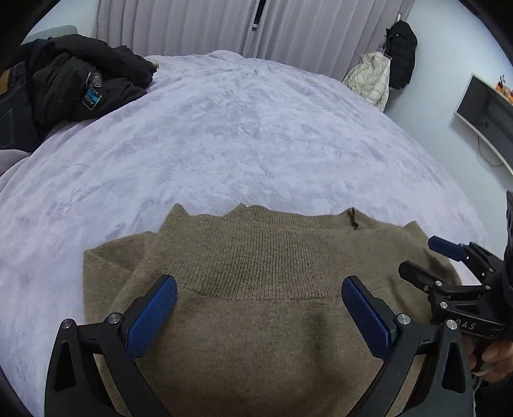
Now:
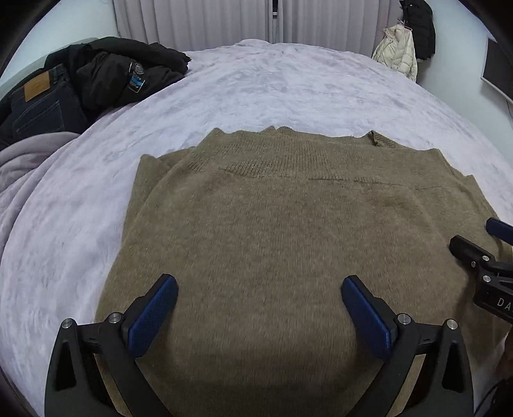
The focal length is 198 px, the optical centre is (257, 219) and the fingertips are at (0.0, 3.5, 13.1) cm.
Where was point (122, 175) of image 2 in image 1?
[68, 252]
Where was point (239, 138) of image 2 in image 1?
[208, 227]
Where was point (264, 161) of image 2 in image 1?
[240, 270]
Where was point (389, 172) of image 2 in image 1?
[370, 268]
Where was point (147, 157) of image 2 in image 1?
[93, 258]
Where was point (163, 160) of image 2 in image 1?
[115, 252]
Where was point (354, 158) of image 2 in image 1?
[335, 255]
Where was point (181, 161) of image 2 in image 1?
[142, 265]
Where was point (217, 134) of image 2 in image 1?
[180, 217]
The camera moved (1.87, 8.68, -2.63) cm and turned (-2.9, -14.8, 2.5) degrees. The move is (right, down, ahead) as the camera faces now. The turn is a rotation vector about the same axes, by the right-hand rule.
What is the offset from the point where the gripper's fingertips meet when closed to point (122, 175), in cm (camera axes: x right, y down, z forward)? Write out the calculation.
Same point in image 1: (68, 252)
Lens distortion: too large to triangulate
Depth ≈ 19.9 cm
Right of the camera ≈ -16.6 cm
Down from the camera ≈ -5.4 cm
From the fingertips = (right, down, depth) − fingertips = (-16.6, -5.4, 19.9) − (0.0, 3.5, 13.1) = (-16.6, -8.9, 6.8) cm
Is that point where the fingertips would close? no
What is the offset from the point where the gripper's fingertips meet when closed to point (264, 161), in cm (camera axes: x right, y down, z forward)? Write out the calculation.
Same point in image 1: (240, 270)
Lens distortion: small
With the camera's turn undone = (240, 270) rotated by (2.9, 14.8, -2.5) degrees = (293, 260)
Shift in y = 260 − 161 = 99 px
Pixels from centre = 260 − 219 = 41 px
Depth = (focal length × move down − pixels from centre × move ahead) / shift = (198 × 8.68 − 41 × (-2.63)) / 99 = (1718.64 − (-107.83)) / 99 = 1826.47 / 99 = 18.4 cm
Right of the camera ≈ 0.6 cm
Down from the camera ≈ -5.6 cm
From the fingertips = (right, down, depth) − fingertips = (0.6, -5.6, 18.4) − (0.0, 3.5, 13.1) = (0.6, -9.1, 5.3) cm
Is that point where the fingertips would close? no
